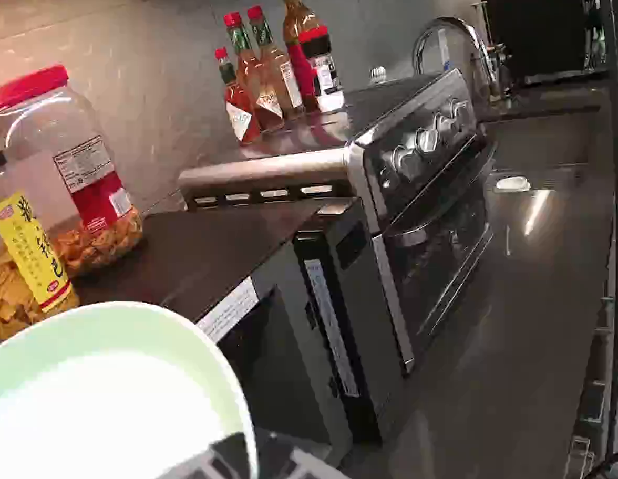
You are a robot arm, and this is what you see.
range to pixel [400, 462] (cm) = 59.6
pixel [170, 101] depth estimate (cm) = 85.7
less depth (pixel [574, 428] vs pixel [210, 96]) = pixel [574, 428]
